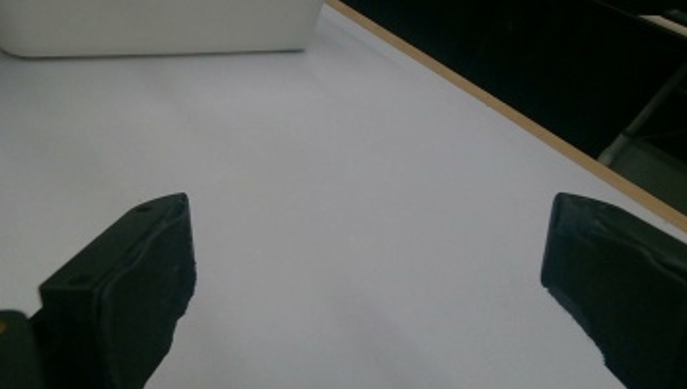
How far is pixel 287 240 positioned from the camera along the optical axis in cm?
23.0

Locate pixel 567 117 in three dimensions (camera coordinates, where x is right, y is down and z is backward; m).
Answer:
(1.005, -0.347, -1.921)

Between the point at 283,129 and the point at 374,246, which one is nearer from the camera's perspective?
the point at 374,246

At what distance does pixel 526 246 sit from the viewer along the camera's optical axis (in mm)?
295

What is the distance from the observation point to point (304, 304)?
0.664 feet

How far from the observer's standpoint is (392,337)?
0.669ft

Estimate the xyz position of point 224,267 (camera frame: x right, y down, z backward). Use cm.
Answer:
(-5.8, 3.5, -20.4)

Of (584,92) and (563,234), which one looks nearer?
(563,234)

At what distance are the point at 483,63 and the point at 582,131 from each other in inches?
25.87

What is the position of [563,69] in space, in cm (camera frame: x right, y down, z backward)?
(95.7, -54.8, -185.5)

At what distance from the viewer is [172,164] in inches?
9.69

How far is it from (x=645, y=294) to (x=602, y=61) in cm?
204.3

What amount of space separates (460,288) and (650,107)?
5.185 ft

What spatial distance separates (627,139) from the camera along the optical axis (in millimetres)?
1514

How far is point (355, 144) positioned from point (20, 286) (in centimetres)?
22.5

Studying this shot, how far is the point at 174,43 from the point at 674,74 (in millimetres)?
1608

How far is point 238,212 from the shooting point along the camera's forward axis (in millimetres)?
234

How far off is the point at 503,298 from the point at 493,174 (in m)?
0.141

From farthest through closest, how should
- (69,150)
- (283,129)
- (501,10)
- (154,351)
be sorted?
(501,10)
(283,129)
(69,150)
(154,351)

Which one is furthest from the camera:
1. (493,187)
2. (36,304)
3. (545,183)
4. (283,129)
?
(545,183)

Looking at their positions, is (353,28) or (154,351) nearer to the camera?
(154,351)

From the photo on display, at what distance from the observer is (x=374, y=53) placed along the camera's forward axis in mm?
497

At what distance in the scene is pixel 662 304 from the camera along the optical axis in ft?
0.224
